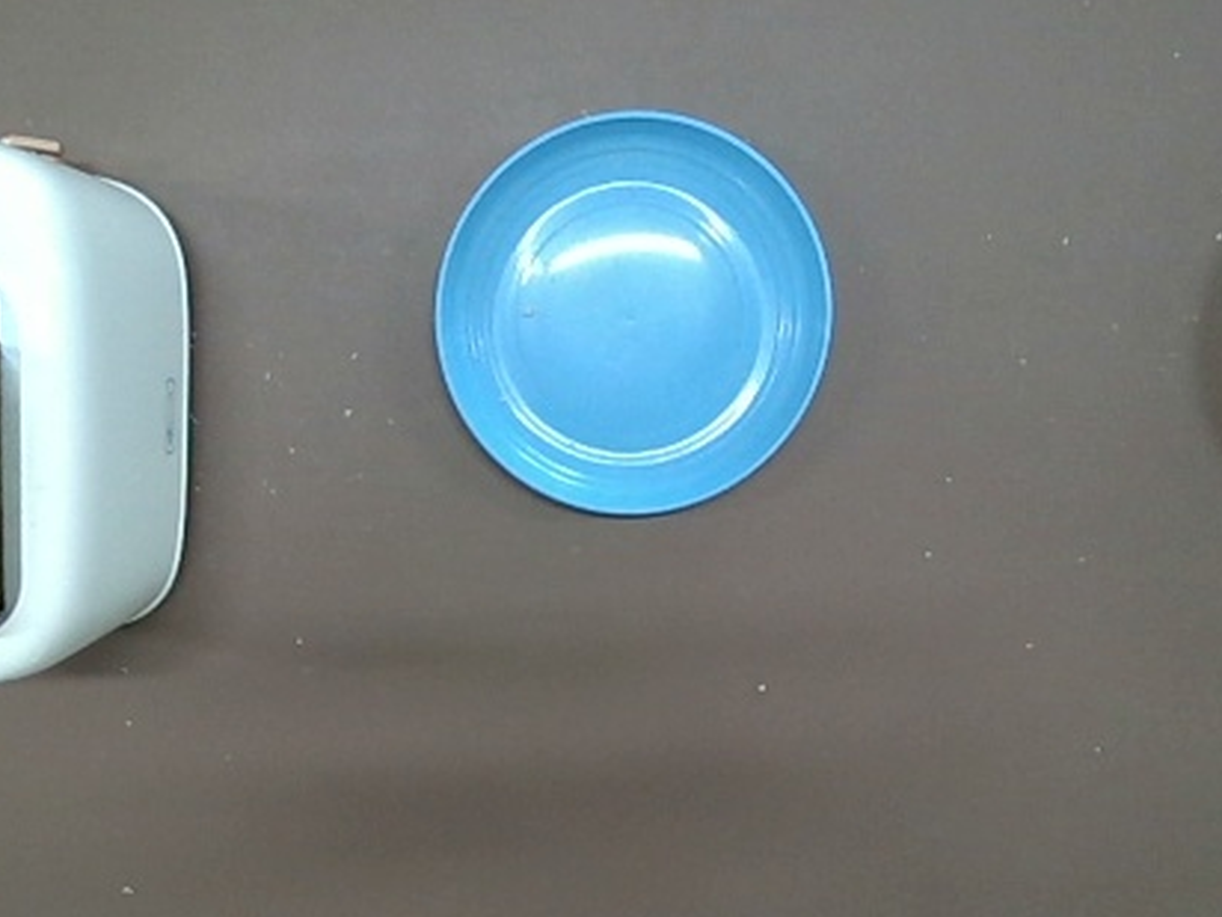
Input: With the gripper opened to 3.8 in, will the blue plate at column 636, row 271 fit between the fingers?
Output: No.
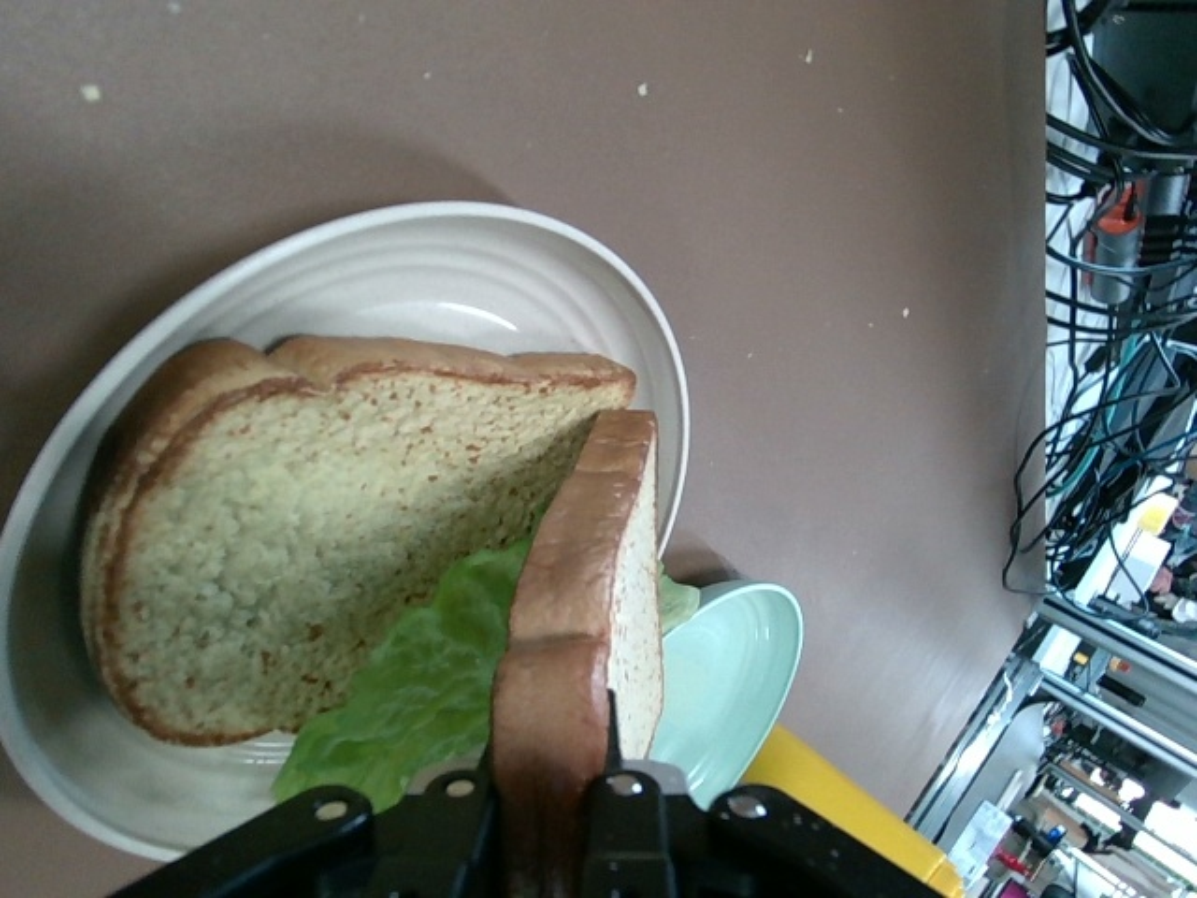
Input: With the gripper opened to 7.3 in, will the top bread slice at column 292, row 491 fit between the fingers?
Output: Yes.
